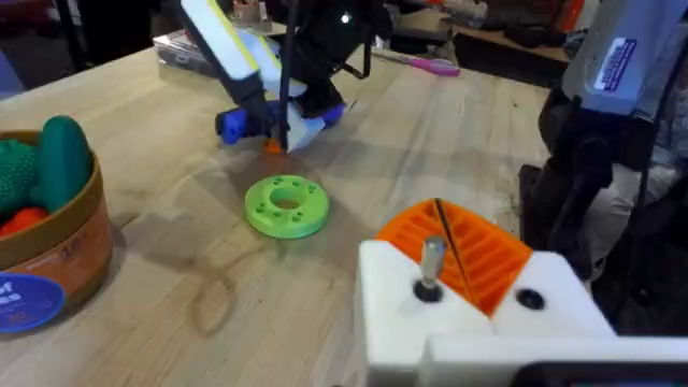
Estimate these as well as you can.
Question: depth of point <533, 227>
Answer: 437 millimeters.

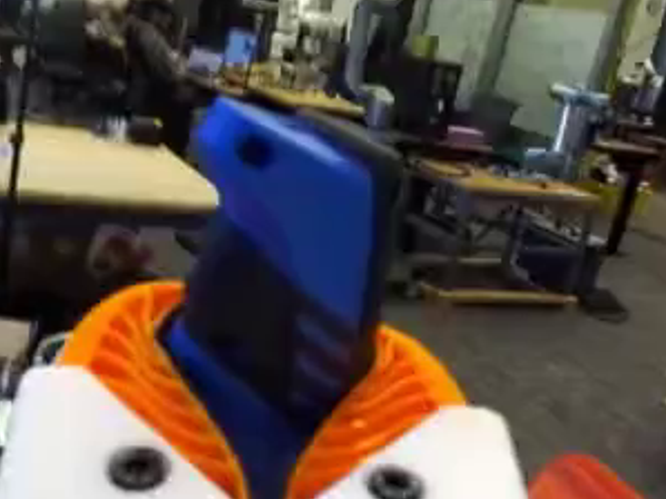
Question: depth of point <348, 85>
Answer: 4472 millimeters.

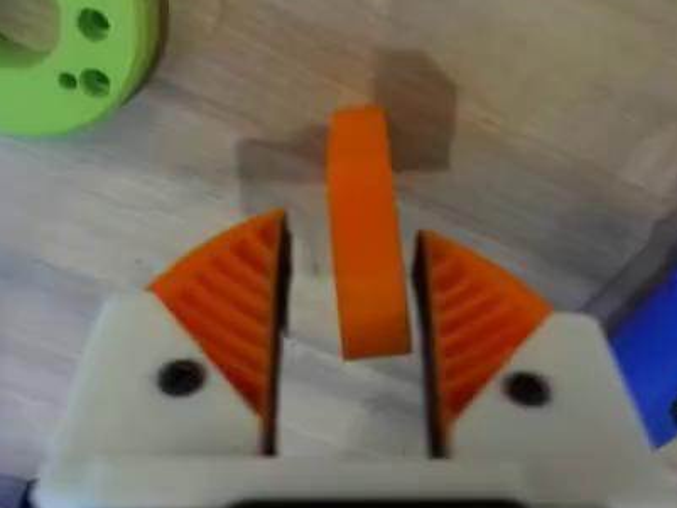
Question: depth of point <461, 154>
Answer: 235 millimeters.

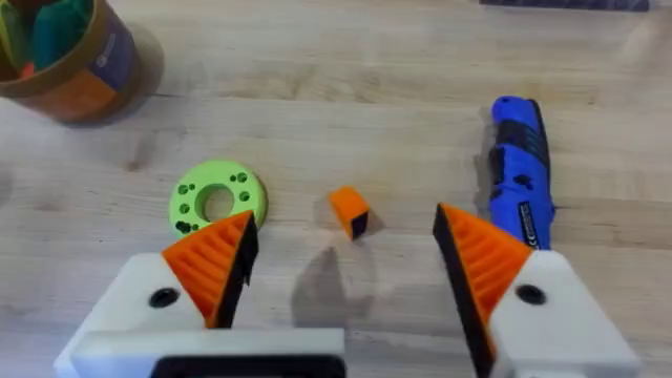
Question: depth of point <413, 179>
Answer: 381 millimeters.

